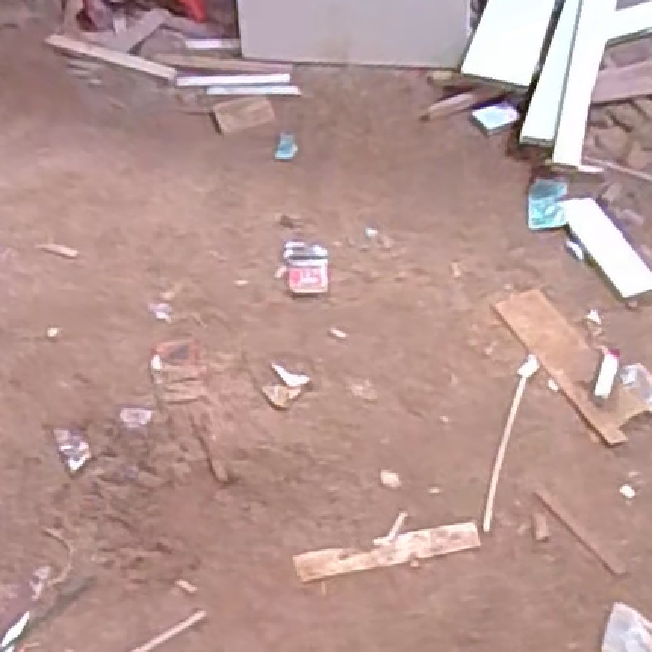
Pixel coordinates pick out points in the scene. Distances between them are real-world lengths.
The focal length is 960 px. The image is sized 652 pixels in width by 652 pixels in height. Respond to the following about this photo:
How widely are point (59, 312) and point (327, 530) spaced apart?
74.6 cm

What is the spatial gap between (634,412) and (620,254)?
1.353ft

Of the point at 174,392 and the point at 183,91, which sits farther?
the point at 183,91

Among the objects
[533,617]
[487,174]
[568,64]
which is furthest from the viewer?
[568,64]

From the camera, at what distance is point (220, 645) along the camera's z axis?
1.41 metres

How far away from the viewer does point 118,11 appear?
8.607ft

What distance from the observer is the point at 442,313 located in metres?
1.81

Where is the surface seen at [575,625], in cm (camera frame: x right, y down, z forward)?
(36.5, 43.9, 138.2)

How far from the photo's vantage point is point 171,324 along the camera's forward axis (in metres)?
1.85

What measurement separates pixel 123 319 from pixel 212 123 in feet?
2.14

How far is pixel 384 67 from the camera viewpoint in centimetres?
235.2

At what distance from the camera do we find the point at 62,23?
8.797 feet

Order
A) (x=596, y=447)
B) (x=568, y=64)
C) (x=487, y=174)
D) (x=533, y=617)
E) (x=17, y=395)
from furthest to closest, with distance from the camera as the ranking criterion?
(x=568, y=64) → (x=487, y=174) → (x=17, y=395) → (x=596, y=447) → (x=533, y=617)

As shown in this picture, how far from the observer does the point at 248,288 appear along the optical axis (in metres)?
1.89

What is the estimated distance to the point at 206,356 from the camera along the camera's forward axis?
71.01 inches

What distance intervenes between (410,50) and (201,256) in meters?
0.96

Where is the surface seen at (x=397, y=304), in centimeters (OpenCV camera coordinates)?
(13.7, -3.9, 184.7)

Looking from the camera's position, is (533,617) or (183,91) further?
(183,91)

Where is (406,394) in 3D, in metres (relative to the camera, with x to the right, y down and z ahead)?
(0.142, 0.122, 1.699)

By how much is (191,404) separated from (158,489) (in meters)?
0.17

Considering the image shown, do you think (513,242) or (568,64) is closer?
(513,242)

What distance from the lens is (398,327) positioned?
180.7 cm

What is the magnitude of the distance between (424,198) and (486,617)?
0.93 m
